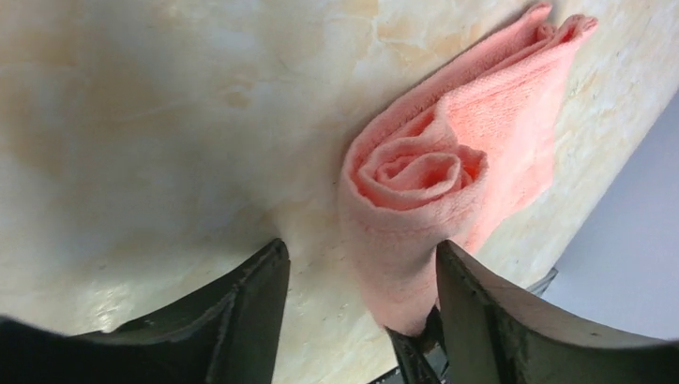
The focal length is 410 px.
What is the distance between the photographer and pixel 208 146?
0.109 meters

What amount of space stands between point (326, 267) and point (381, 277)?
0.036 m

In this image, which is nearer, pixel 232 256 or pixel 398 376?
pixel 232 256

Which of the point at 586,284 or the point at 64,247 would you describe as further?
the point at 586,284

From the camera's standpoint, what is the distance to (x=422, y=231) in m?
0.137

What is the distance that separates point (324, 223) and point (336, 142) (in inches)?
1.47

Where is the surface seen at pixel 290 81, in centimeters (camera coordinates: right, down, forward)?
(-1.4, -3.1, 11.4)

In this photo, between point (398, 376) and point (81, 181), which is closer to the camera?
point (81, 181)

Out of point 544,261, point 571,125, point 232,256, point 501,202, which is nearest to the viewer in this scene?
point 232,256

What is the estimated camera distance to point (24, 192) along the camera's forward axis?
0.285 ft

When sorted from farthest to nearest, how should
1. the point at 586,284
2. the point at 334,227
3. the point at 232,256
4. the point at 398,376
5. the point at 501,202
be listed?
the point at 586,284, the point at 398,376, the point at 501,202, the point at 334,227, the point at 232,256

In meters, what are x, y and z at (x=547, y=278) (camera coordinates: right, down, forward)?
(0.381, 0.159, 0.718)

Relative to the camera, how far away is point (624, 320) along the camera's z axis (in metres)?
0.689

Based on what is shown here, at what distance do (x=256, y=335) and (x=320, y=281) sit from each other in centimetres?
8.3

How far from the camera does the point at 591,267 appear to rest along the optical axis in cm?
72.6

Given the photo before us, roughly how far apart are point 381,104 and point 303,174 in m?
0.038

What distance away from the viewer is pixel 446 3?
13.9 cm

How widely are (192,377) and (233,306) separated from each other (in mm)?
22

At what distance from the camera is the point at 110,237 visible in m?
0.105

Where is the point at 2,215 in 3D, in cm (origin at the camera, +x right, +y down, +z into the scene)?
(-7.0, 0.5, 8.7)

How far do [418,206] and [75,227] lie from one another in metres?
0.095

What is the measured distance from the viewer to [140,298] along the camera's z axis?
12.2 cm

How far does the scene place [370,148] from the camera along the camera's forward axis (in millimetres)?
145
